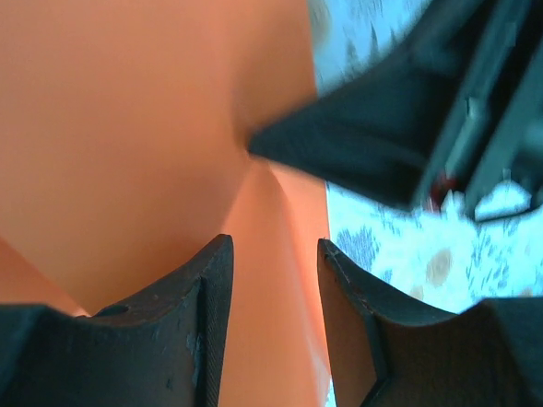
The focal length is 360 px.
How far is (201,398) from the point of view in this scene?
8.6 cm

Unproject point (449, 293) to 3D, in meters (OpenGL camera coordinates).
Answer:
(0.165, -0.083, -0.333)

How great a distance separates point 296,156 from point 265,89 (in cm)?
4.7

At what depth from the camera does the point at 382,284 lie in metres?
0.093

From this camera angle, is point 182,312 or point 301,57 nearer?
point 182,312

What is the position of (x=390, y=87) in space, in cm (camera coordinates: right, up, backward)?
(4.8, 4.7, -14.6)

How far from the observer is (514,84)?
12.9cm

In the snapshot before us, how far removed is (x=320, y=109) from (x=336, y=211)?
0.104 metres

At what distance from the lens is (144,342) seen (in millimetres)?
50

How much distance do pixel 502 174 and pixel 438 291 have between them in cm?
21.5

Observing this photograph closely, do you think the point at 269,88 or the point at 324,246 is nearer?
the point at 324,246

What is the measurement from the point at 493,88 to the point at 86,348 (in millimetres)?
154

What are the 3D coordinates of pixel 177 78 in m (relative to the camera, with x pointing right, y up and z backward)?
(-0.042, 0.055, -0.159)

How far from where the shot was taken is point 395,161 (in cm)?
15.5

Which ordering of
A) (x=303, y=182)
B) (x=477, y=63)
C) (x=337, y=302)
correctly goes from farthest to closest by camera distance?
1. (x=303, y=182)
2. (x=477, y=63)
3. (x=337, y=302)

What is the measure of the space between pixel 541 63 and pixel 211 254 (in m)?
0.129

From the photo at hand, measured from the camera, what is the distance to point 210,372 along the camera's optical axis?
0.097m

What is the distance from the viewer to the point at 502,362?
0.032 metres

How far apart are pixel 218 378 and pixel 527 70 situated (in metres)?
0.145

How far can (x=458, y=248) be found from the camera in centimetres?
32.8

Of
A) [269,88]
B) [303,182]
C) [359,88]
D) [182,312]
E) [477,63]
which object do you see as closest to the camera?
[182,312]

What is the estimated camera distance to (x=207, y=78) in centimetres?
16.7
